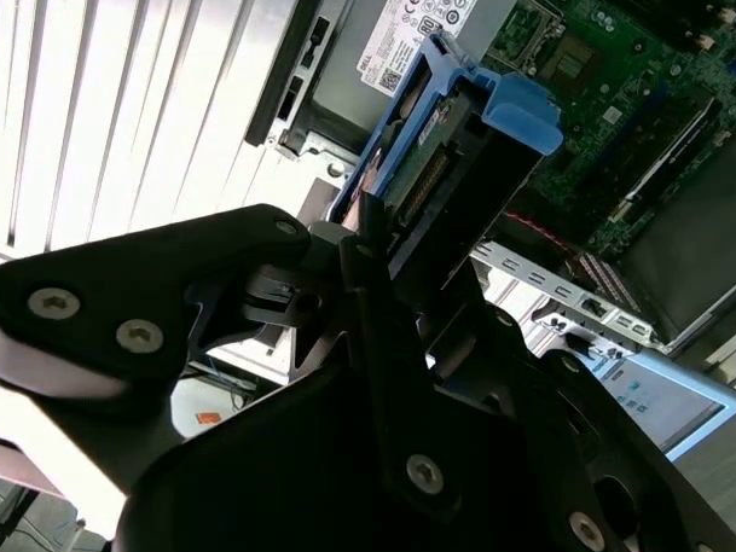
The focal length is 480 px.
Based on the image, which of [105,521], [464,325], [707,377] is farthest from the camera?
[707,377]

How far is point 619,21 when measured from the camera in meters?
0.373

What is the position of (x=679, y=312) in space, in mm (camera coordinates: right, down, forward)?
(255, 30, 386)

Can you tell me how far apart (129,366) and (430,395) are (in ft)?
0.153

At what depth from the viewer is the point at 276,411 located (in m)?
0.072

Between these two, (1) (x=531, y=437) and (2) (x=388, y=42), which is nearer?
(1) (x=531, y=437)

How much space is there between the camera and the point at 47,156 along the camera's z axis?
479mm

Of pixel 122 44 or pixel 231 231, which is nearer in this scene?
pixel 231 231

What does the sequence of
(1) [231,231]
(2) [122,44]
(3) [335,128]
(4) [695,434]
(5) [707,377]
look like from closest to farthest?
(1) [231,231] < (3) [335,128] < (2) [122,44] < (5) [707,377] < (4) [695,434]

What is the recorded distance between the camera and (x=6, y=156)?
482mm

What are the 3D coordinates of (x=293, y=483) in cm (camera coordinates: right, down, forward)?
(-1.0, 2.8, 6.3)

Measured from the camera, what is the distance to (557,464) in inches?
3.07

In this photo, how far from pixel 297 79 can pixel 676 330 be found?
0.342 metres

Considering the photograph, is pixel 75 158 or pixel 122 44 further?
pixel 75 158

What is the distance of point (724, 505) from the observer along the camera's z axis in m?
2.044

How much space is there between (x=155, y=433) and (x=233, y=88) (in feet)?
1.380

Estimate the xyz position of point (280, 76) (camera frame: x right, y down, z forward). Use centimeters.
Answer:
(-4.9, -11.2, 26.8)

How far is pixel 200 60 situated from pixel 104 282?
41.0 centimetres

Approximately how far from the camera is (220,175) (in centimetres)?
47.8

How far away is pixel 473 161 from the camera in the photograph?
0.116 metres

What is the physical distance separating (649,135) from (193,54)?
38.9cm

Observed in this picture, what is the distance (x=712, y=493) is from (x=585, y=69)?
2.342 m

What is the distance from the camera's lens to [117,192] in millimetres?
495
